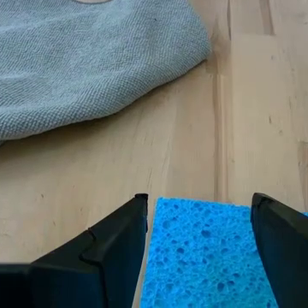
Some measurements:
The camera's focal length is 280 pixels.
The side offset from the fingertips to the blue sponge at pixel (216, 257) works out to 0.010 metres to the right.
From the wrist cam's viewpoint, getting the tool on the blue sponge at pixel (216, 257) means going down.
Projected onto the approach axis, the distance from the fingertips to the blue sponge at pixel (216, 257) comes to 0.018 metres.
